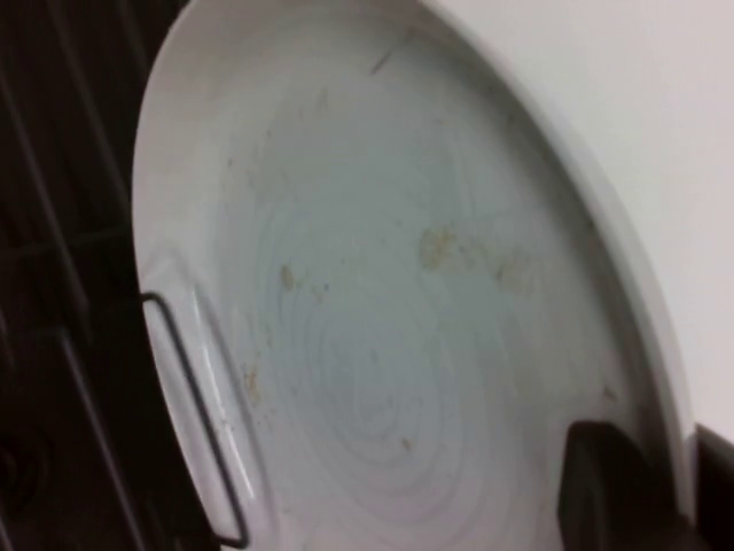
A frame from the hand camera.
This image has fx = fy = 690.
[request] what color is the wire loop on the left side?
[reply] The wire loop is black.
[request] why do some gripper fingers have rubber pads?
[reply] Rubber adds friction and a bit of give, so the gripper can hold things without slipping or needing to squeeze as hard.
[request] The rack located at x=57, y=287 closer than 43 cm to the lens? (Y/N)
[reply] Y
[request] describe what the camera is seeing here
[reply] A close-up of a white plate with brownish food-like specks on it, tilted next to a black wire loop and a dark ribbed surface, with black gripper parts at the lower right.
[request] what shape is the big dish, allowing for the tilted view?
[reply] Round, with a raised rim
